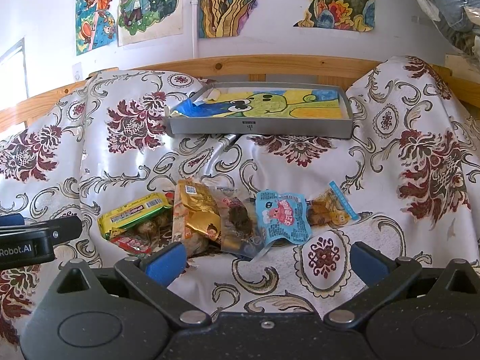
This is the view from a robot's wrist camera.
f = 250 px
Query: If the arm must stay on the far side of the light-blue packet at (281,214) from the gold packet at (203,216), which side of the light-blue packet at (281,214) should it be on, left or right?
Result: right
Query: Scanning the image column by column from right to left, which do you reach first, the gold packet at (203,216) or the light-blue packet at (281,214)?
Result: the light-blue packet
